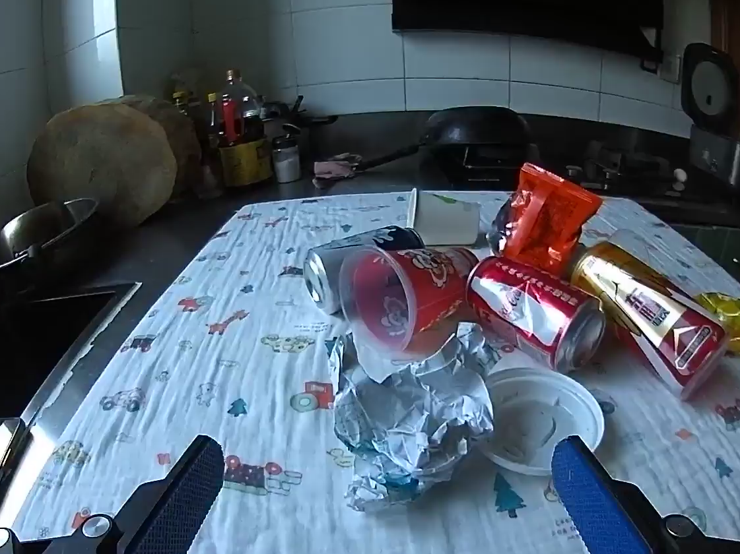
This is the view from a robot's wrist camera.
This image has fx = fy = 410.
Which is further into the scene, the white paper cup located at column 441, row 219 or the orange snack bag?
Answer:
the white paper cup
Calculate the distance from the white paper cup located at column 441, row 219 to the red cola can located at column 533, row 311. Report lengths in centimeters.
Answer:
22.3 centimeters
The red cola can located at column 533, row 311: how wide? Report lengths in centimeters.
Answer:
6.1 centimeters
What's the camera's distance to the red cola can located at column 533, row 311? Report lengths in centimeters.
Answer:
29.0 centimeters
